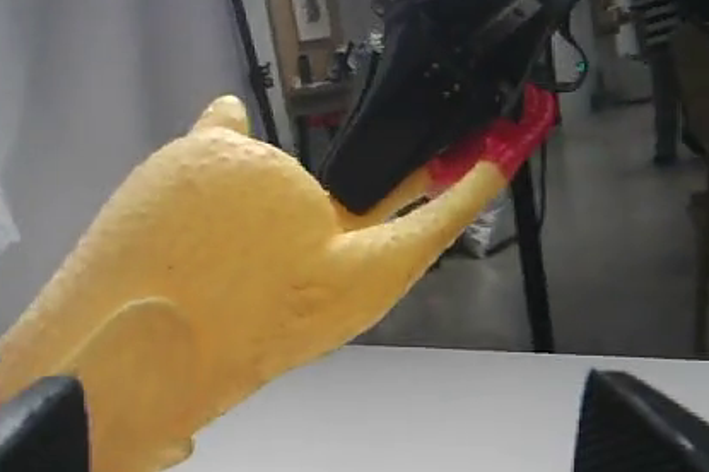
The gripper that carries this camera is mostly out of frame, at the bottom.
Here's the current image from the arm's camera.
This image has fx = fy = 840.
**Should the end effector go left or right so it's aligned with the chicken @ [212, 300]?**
Left.

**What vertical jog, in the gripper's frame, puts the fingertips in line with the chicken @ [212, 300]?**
3.6 centimetres down.

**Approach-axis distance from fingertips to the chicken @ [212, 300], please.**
13.6 centimetres.

